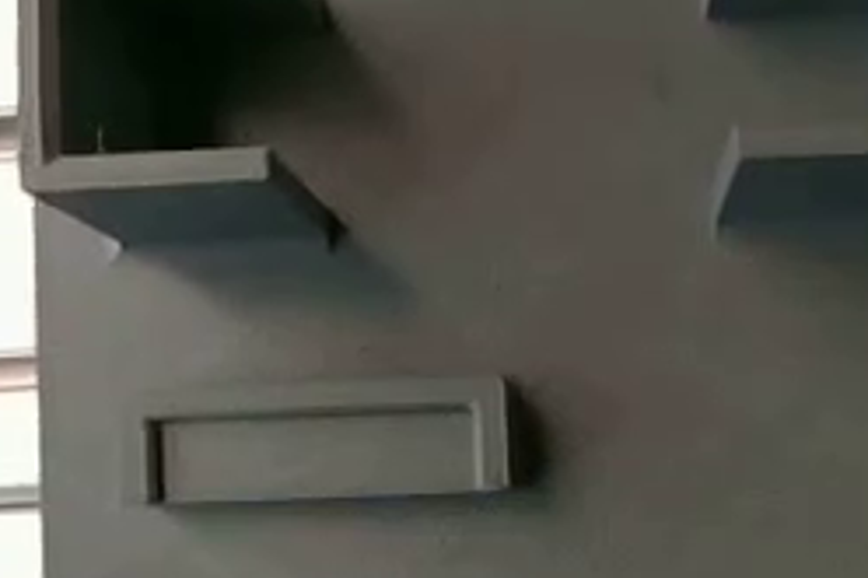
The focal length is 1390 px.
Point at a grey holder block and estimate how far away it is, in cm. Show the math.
Location: (341, 439)
Endpoints: (129, 448), (510, 435)
Size in pixels = √((510 - 129)² + (448 - 435)²) = 381 px
Physical size ≈ 5.7 cm
Depth = focal length × physical size / size in pixels = 1390 × 5.7 / 381 = 20.8 cm
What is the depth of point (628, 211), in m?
0.217
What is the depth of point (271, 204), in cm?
19.4
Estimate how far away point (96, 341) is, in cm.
21.9
